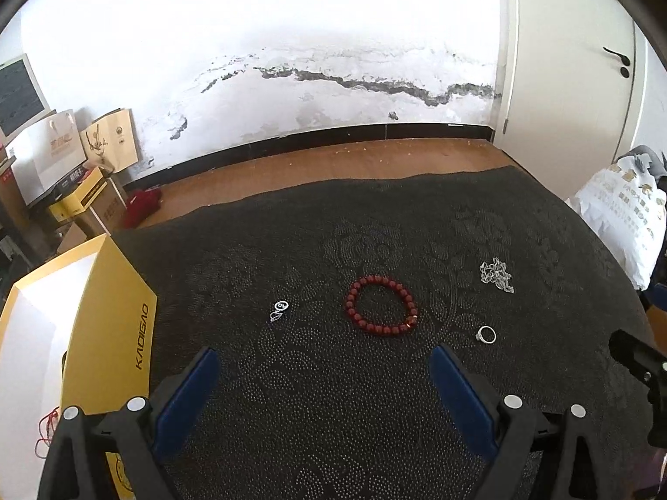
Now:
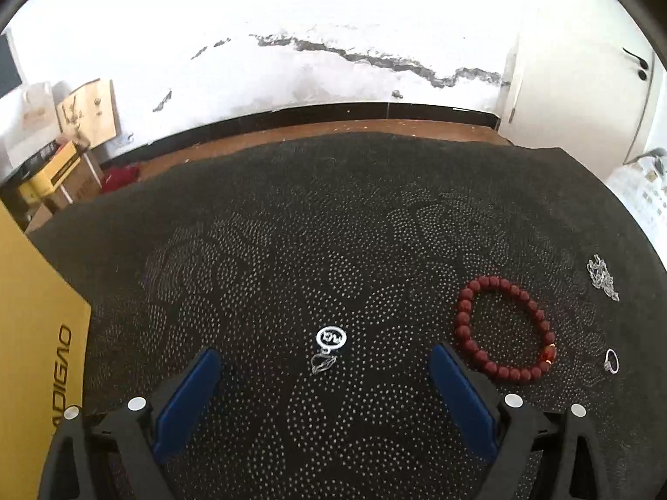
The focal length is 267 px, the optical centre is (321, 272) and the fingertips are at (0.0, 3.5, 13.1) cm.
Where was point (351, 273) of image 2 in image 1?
[296, 275]
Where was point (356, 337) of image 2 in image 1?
[293, 306]
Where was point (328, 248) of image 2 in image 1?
[287, 261]
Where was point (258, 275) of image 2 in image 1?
[251, 278]
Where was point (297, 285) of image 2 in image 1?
[270, 281]
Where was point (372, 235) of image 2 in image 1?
[312, 254]
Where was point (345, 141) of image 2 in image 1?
[312, 189]
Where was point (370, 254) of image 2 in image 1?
[308, 265]
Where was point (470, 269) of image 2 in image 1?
[366, 272]
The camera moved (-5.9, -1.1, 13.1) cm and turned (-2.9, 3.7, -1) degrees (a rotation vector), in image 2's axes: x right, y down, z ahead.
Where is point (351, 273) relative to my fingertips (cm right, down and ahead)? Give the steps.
Same point in image 1: (296, 275)
Lens distortion: small
Corrected for the turn = (296, 275) rotated by (2.9, -3.7, 1) degrees = (279, 261)
Shift in x = 279 - 351 = -72 px
Pixels from centre = 279 - 321 = -42 px
Depth = (focal length * move right - pixels from centre * move ahead) / shift = (267 * (-5.9) - (-42) * 13.1) / (-72) = (-1575.3 - (-550.2)) / (-72) = -1025.1 / (-72) = 14.2 cm
Right of the camera = (x - centre x) * depth / focal length = (351 - 321) * 14.2 / 267 = 1.6 cm
Down from the camera = (y - centre y) * depth / focal length = (273 - 272) * 14.2 / 267 = 0.1 cm
Offset = (right, down, depth) - fingertips = (1.6, 0.1, 14.2) - (0.0, 3.5, 13.1) = (1.6, -3.4, 1.1) cm
Is that point where the fingertips would close? no
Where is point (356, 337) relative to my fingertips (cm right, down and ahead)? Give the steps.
Same point in image 1: (293, 306)
Lens distortion: small
Corrected for the turn = (293, 306) rotated by (2.9, -3.7, 1) degrees = (275, 292)
Shift in x = 275 - 356 = -81 px
Pixels from centre = 275 - 321 = -46 px
Depth = (focal length * move right - pixels from centre * move ahead) / shift = (267 * (-5.9) - (-46) * 13.1) / (-81) = (-1575.3 - (-602.6)) / (-81) = -972.7 / (-81) = 12.0 cm
Right of the camera = (x - centre x) * depth / focal length = (356 - 321) * 12.0 / 267 = 1.6 cm
Down from the camera = (y - centre y) * depth / focal length = (337 - 272) * 12.0 / 267 = 2.9 cm
Offset = (right, down, depth) - fingertips = (1.6, 2.9, 12.0) - (0.0, 3.5, 13.1) = (1.6, -0.6, -1.1) cm
Is that point where the fingertips would close? yes
